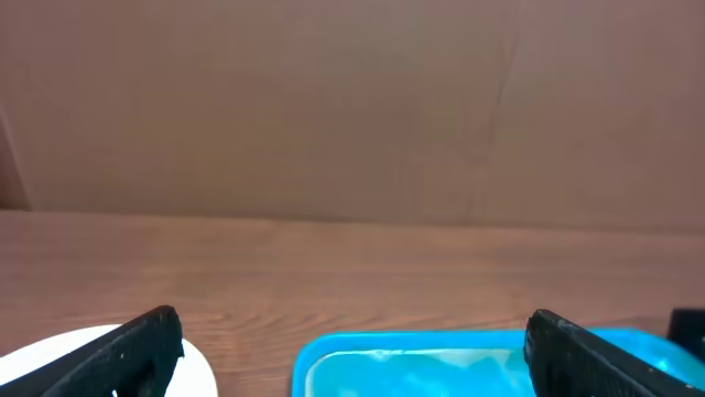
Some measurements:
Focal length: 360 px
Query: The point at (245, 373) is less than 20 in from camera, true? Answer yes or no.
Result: Yes
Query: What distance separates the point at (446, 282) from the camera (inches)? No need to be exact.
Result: 19 in
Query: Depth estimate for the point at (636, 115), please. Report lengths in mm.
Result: 624 mm
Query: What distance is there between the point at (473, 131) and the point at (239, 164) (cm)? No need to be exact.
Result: 40 cm
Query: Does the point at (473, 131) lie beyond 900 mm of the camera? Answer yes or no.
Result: No
